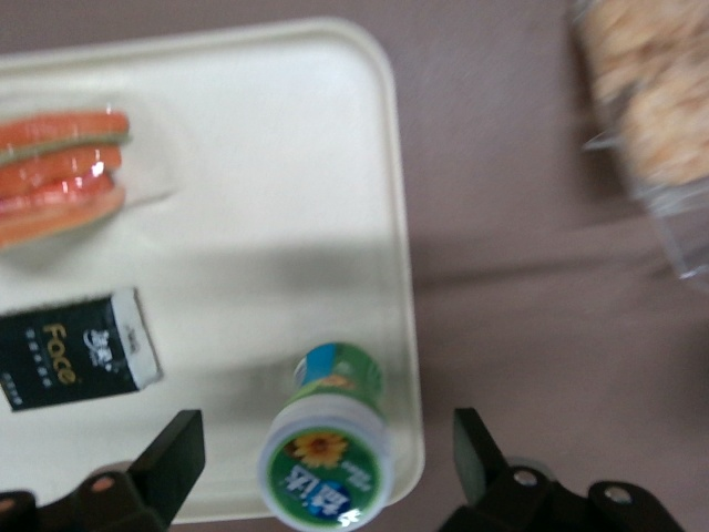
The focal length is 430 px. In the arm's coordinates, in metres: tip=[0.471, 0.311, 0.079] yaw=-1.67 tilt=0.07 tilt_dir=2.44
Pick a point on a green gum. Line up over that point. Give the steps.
Green gum: at (325, 450)
Spot straight below the gripper: (349, 331)
Gap right in the picture ≈ -0.005 m
Gap up in the picture ≈ -0.020 m
Picture right, in the arm's axes = (cos(yaw), sin(yaw)) = (cos(-1.67), sin(-1.67)) = (-0.099, -0.995)
Picture up, in the arm's axes = (-sin(yaw), cos(yaw)) = (0.995, -0.099)
Move = gap right × picture right + gap up × picture up = -0.005 × (-0.099, -0.995) + (-0.020) × (0.995, -0.099) = (-0.019, 0.007) m
New position = tip + move = (0.471, 0.311) + (-0.019, 0.007) = (0.452, 0.318) m
Distance to move = √((-0.019)² + 0.007²) = 0.02025 m
Lined up before the move (within 0.02 m)? 0.02025 ≥ 0.02, so no
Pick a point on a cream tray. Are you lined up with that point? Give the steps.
Cream tray: at (278, 166)
Spot straight below the gripper: (349, 331)
Gap right in the picture ≈ -0.035 m
Gap up in the picture ≈ 0.091 m
Picture right, in the arm's axes = (cos(yaw), sin(yaw)) = (cos(-1.67), sin(-1.67)) = (-0.099, -0.995)
Picture up, in the arm's axes = (-sin(yaw), cos(yaw)) = (0.995, -0.099)
Move = gap right × picture right + gap up × picture up = -0.035 × (-0.099, -0.995) + 0.091 × (0.995, -0.099) = (0.094, 0.026) m
New position = tip + move = (0.471, 0.311) + (0.094, 0.026) = (0.565, 0.337) m
Distance to move = √(0.094² + 0.026²) = 0.098 m
Lined up (within 0.02 m)? 0.098 ≥ 0.02, so no
